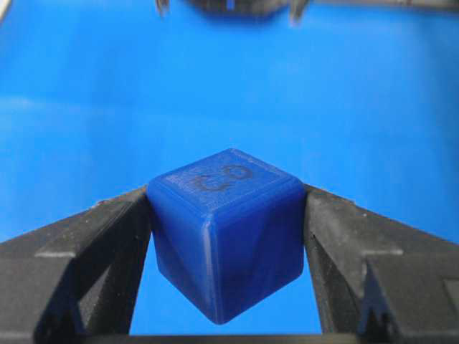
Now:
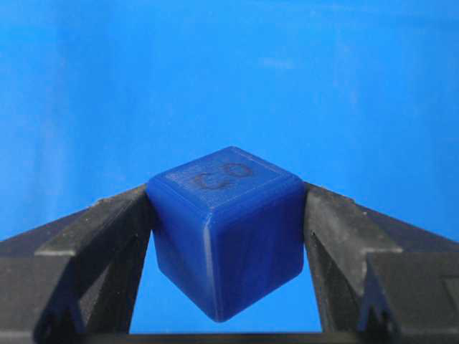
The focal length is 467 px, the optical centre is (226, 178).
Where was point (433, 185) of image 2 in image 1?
hidden
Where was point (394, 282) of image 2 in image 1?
on the gripper
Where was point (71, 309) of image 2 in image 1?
on the gripper
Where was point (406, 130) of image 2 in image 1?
hidden
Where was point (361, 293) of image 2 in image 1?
on the gripper
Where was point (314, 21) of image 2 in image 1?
[273, 132]
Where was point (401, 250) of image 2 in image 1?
on the gripper
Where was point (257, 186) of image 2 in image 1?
moved
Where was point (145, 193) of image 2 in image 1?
on the gripper
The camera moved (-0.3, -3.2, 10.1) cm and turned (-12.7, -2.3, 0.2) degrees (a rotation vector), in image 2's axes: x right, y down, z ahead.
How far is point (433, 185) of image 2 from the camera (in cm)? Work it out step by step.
Same point in image 1: hidden, so can't triangulate
Depth by eye ≈ 36.2 cm
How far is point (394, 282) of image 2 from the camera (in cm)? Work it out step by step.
Same point in image 1: it moves with the camera, so can't triangulate
Depth by eye ≈ 8.2 cm
